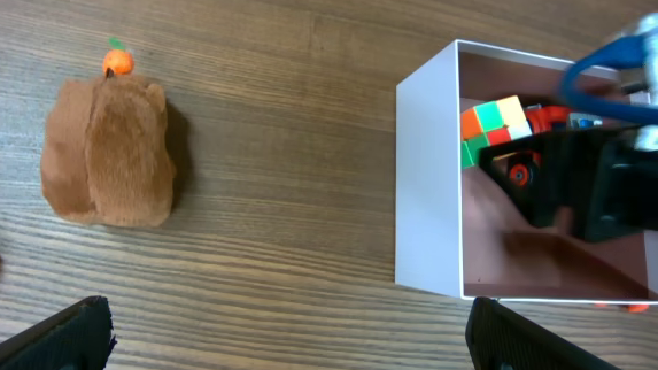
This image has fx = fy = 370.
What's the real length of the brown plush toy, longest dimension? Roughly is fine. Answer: 11 centimeters
